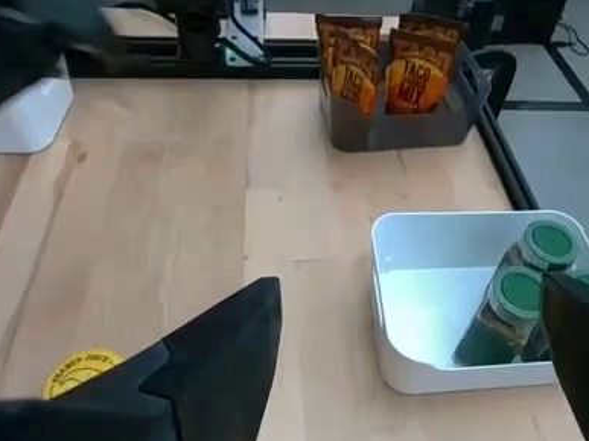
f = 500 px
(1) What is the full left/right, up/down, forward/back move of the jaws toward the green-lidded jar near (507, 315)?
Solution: right 95 millimeters, down 136 millimeters, forward 208 millimeters
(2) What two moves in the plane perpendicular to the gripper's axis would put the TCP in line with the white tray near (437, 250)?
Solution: right 64 millimeters, down 143 millimeters
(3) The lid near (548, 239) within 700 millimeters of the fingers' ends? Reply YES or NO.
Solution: YES
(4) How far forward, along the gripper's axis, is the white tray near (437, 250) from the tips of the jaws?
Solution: 334 millimeters
